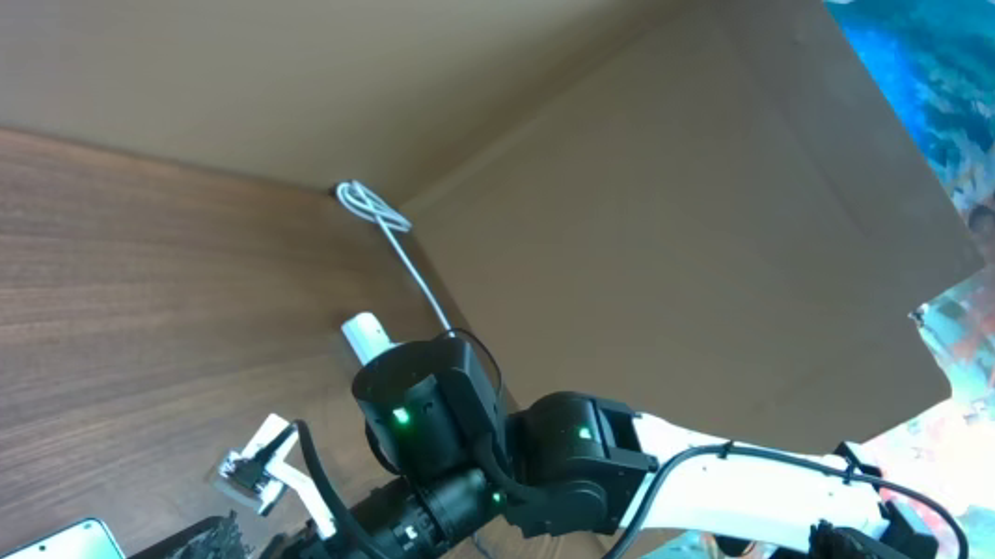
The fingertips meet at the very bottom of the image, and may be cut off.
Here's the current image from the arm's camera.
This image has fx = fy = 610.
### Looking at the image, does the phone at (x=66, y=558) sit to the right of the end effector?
Nope

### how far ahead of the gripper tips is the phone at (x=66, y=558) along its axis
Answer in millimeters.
168 mm in the pointing direction.

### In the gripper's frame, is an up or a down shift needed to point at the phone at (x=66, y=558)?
Move the gripper down.

